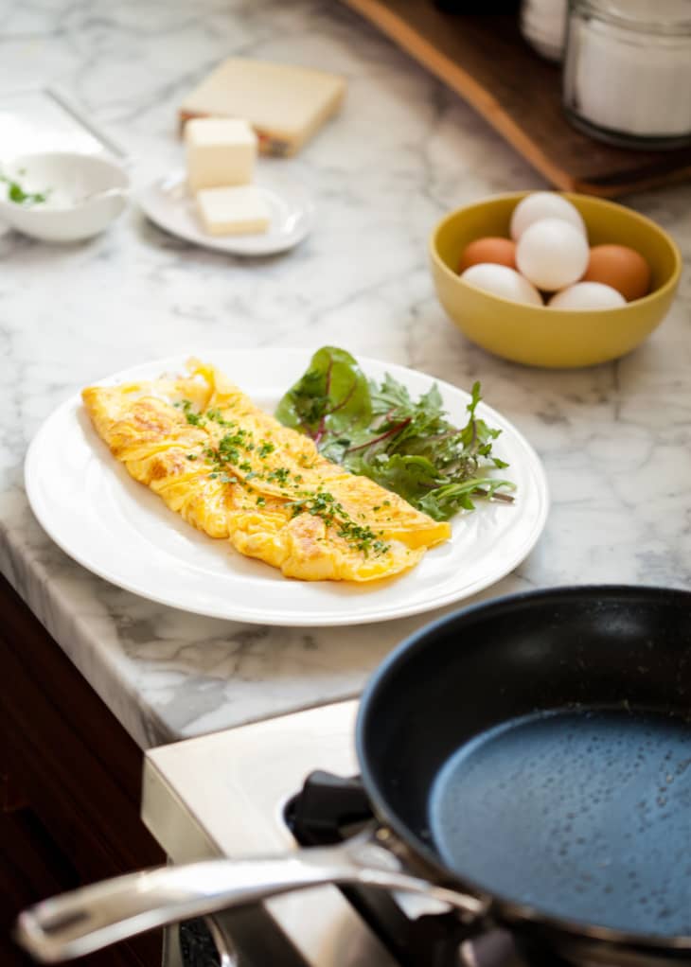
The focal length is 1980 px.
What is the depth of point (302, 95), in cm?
161.5
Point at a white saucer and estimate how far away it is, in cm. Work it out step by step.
Pixel: (188, 227)
Edges: (142, 208), (312, 223)
Apparent size = √((312 − 142)² + (223 − 208)²) = 171 px
True size ≈ 12.6 cm
Distance = focal length × true size ÷ apparent size = 1980 × 12.6 ÷ 171 = 145.9 cm
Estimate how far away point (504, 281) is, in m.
1.286
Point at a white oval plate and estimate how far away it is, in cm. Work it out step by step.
Pixel: (241, 581)
Edges: (28, 496), (539, 535)
Apparent size = √((539 − 28)² + (535 − 496)²) = 512 px
True size ≈ 28.1 cm
Distance = focal length × true size ÷ apparent size = 1980 × 28.1 ÷ 512 = 108.7 cm
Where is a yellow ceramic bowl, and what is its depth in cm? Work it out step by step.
Pixel: (544, 321)
Edges: (435, 282), (674, 294)
Apparent size = √((674 − 435)² + (294 − 282)²) = 239 px
True size ≈ 15.4 cm
Distance = focal length × true size ÷ apparent size = 1980 × 15.4 ÷ 239 = 127.6 cm
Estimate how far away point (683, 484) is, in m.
1.210
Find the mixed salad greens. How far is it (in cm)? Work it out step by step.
Pixel: (394, 435)
Edges: (295, 383), (512, 497)
Apparent size = √((512 − 295)² + (497 − 383)²) = 245 px
True size ≈ 14.5 cm
Distance = focal length × true size ÷ apparent size = 1980 × 14.5 ÷ 245 = 117.2 cm
